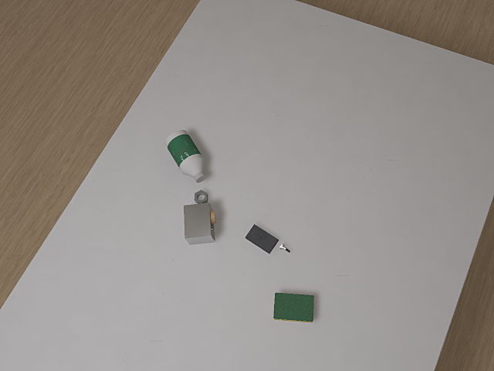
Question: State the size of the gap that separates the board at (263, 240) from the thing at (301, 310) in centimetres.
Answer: 9.8

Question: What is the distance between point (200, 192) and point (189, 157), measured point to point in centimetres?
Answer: 9.3

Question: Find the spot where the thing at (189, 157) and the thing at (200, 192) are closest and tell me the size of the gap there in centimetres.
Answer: 1.9

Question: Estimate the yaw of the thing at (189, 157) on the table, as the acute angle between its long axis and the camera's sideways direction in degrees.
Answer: 59

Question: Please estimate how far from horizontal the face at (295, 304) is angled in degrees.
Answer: 0

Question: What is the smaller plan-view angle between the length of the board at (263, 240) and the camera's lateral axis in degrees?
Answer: 34

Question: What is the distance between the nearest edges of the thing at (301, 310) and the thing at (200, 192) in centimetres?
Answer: 29.0

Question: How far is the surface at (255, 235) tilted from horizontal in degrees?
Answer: 0

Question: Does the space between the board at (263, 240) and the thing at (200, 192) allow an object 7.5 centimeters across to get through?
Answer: yes

